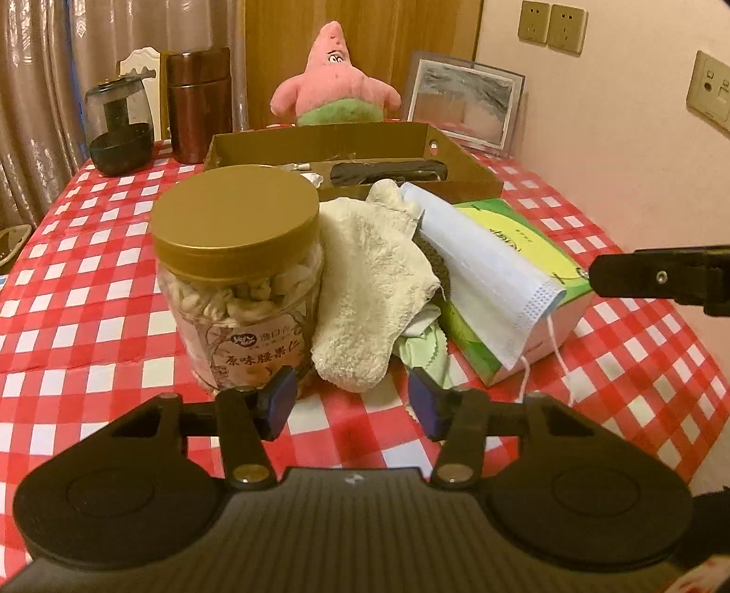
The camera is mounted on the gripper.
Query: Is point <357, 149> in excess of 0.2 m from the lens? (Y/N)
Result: Y
